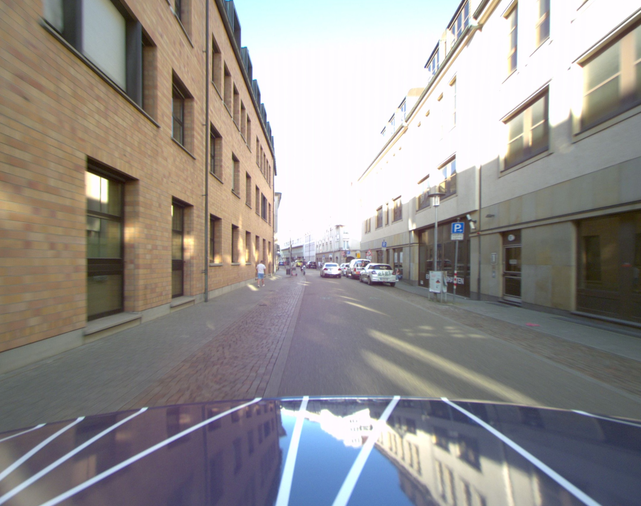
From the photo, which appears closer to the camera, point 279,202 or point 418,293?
point 418,293

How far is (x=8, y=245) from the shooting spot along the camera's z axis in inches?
135

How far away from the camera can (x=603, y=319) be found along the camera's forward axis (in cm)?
713

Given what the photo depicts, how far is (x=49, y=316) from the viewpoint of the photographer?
395 cm

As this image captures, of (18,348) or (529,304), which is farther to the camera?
(529,304)

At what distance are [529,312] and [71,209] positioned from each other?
12.6 meters

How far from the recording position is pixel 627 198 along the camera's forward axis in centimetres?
654

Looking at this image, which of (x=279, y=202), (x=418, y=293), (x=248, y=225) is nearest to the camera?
(x=418, y=293)

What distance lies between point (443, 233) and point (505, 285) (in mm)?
6251

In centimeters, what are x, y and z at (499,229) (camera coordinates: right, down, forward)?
(692, -90, 1093)

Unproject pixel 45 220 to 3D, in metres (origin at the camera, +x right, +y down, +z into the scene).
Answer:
(-4.28, -0.50, 3.96)

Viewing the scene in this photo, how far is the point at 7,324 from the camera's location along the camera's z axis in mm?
3383

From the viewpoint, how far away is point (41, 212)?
3.89 metres

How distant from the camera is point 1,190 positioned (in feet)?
11.1

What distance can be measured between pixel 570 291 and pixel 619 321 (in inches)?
51.5

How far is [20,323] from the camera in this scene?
355 centimetres

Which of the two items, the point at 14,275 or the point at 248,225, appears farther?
the point at 248,225

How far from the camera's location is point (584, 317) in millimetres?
7510

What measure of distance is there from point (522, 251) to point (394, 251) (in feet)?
48.8

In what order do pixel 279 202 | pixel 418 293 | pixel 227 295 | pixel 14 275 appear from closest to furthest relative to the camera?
pixel 14 275
pixel 227 295
pixel 418 293
pixel 279 202

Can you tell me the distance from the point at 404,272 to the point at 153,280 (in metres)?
18.6

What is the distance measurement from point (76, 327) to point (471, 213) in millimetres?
14213

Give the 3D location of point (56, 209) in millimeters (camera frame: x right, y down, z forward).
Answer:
(-4273, -700, 4137)
